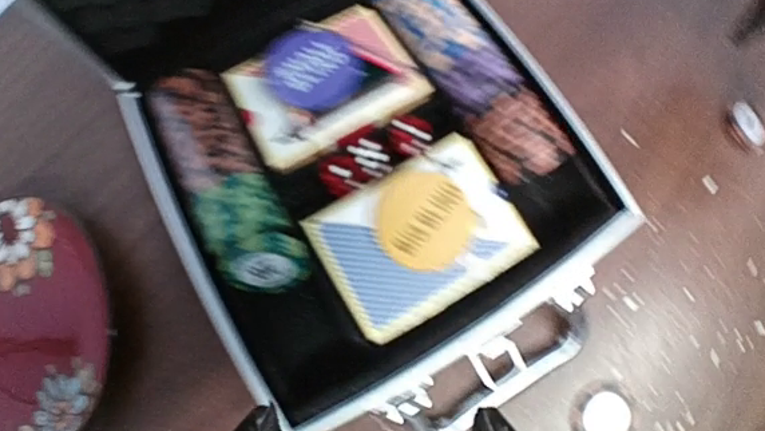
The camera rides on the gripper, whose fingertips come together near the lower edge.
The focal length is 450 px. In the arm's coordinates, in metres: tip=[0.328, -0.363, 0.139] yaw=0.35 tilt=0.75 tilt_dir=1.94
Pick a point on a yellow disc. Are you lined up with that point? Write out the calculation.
Yellow disc: at (425, 216)
Going straight down, the gripper lands at: (378, 387)
Offset right in the image ~ 0.022 m
Offset up in the image ~ 0.077 m
Image right, in the arm's axes = (cos(yaw), sin(yaw)) = (cos(0.35), sin(0.35)) = (0.939, 0.343)
Image up, in the arm's axes = (-sin(yaw), cos(yaw)) = (-0.343, 0.939)
Move = offset right * image right + offset up * image up = 0.022 * (0.939, 0.343) + 0.077 * (-0.343, 0.939) = (-0.006, 0.080) m
New position = tip + move = (0.328, -0.363) + (-0.006, 0.080) = (0.322, -0.283) m
Distance to move = sqrt((-0.006)**2 + 0.080**2) = 0.080 m
Lined up (within 0.02 m)? 0.080 >= 0.02, so no
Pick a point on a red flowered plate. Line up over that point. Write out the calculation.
Red flowered plate: at (24, 303)
Going straight down, the gripper lands at: (378, 387)
Offset right in the image ~ -0.219 m
Offset up in the image ~ 0.025 m
Image right, in the arm's axes = (cos(yaw), sin(yaw)) = (cos(0.35), sin(0.35)) = (0.939, 0.343)
Image up, in the arm's axes = (-sin(yaw), cos(yaw)) = (-0.343, 0.939)
Move = offset right * image right + offset up * image up = -0.219 * (0.939, 0.343) + 0.025 * (-0.343, 0.939) = (-0.214, -0.052) m
New position = tip + move = (0.328, -0.363) + (-0.214, -0.052) = (0.114, -0.415) m
Distance to move = sqrt((-0.214)**2 + (-0.052)**2) = 0.220 m
Already lined up (within 0.02 m)? 0.220 >= 0.02, so no
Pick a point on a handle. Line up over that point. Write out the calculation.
Handle: at (443, 427)
Going straight down, the gripper lands at: (378, 387)
Offset right in the image ~ 0.031 m
Offset up in the image ~ -0.023 m
Image right, in the arm's axes = (cos(yaw), sin(yaw)) = (cos(0.35), sin(0.35)) = (0.939, 0.343)
Image up, in the arm's axes = (-sin(yaw), cos(yaw)) = (-0.343, 0.939)
Move = offset right * image right + offset up * image up = 0.031 * (0.939, 0.343) + (-0.023) * (-0.343, 0.939) = (0.037, -0.011) m
New position = tip + move = (0.328, -0.363) + (0.037, -0.011) = (0.365, -0.374) m
Distance to move = sqrt(0.037**2 + (-0.011)**2) = 0.039 m
Already lined up (within 0.02 m)? 0.039 >= 0.02, so no
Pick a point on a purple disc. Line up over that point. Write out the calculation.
Purple disc: at (312, 66)
Going straight down, the gripper lands at: (378, 387)
Offset right in the image ~ -0.034 m
Offset up in the image ~ 0.153 m
Image right, in the arm's axes = (cos(yaw), sin(yaw)) = (cos(0.35), sin(0.35)) = (0.939, 0.343)
Image up, in the arm's axes = (-sin(yaw), cos(yaw)) = (-0.343, 0.939)
Move = offset right * image right + offset up * image up = -0.034 * (0.939, 0.343) + 0.153 * (-0.343, 0.939) = (-0.084, 0.132) m
New position = tip + move = (0.328, -0.363) + (-0.084, 0.132) = (0.244, -0.231) m
Distance to move = sqrt((-0.084)**2 + 0.132**2) = 0.156 m
Already lined up (within 0.02 m)? 0.156 >= 0.02, so no
